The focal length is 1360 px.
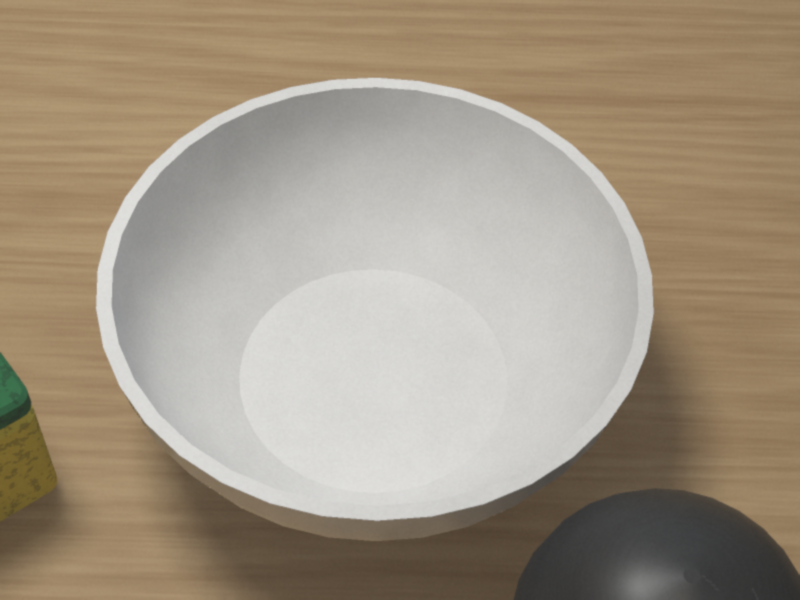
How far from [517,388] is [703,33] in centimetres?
14.0

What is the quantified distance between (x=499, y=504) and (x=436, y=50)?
167mm

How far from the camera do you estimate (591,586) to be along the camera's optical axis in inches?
8.98

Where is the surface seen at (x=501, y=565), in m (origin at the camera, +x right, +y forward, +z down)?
(0.021, 0.285, 0.056)

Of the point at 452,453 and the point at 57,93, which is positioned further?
the point at 57,93

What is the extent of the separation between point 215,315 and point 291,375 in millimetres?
22

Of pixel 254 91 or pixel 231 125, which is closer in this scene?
pixel 231 125

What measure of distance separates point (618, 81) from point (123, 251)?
0.16 metres

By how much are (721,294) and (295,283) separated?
0.339 feet

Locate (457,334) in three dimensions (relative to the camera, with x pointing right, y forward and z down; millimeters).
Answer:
(13, 316, 8)

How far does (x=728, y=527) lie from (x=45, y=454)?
0.14 meters

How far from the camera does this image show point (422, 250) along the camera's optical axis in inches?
12.79

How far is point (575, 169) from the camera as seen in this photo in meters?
0.30

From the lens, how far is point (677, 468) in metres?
0.30

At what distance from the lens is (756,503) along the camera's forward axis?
0.971 feet

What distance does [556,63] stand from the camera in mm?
377

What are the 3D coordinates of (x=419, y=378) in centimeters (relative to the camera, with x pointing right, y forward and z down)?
(0.4, 30.8, 1.8)

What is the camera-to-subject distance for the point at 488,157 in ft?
1.03

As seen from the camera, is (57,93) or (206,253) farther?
(57,93)

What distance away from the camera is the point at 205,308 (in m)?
0.31

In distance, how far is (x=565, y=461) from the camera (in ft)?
0.83
